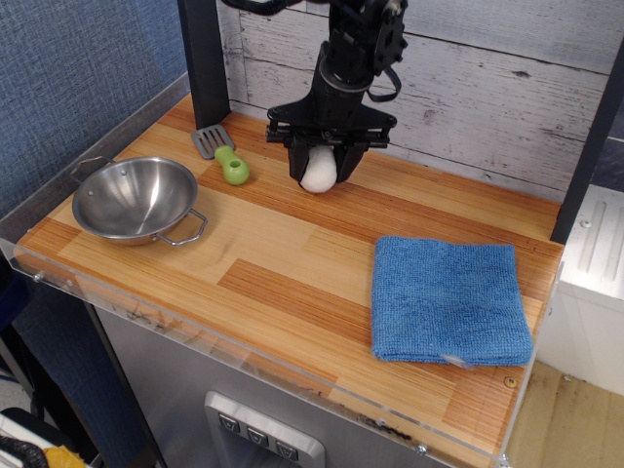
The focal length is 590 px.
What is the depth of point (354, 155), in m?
0.478
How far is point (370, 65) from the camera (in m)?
0.407
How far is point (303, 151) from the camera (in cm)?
46.7
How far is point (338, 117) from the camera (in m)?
0.444
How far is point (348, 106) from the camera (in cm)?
43.6
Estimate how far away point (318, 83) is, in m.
0.449
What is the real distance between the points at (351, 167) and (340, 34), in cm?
12.6
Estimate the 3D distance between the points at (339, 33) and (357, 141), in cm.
9.8
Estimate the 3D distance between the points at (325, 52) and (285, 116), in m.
0.055
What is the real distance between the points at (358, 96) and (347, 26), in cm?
5.2
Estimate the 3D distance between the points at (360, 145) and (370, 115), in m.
0.025
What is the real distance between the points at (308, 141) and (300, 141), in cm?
0.7
